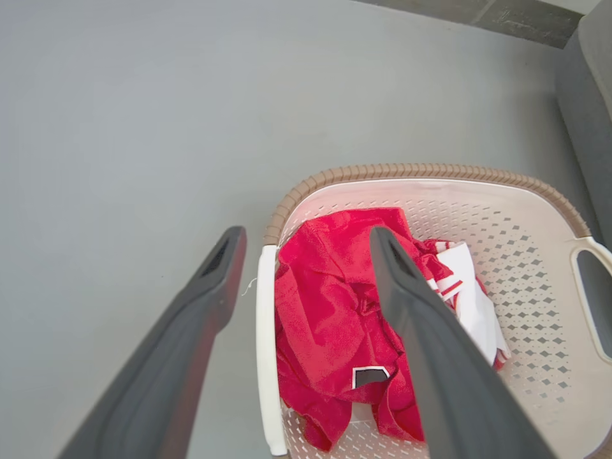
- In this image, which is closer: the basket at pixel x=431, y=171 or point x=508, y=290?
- The basket at pixel x=431, y=171.
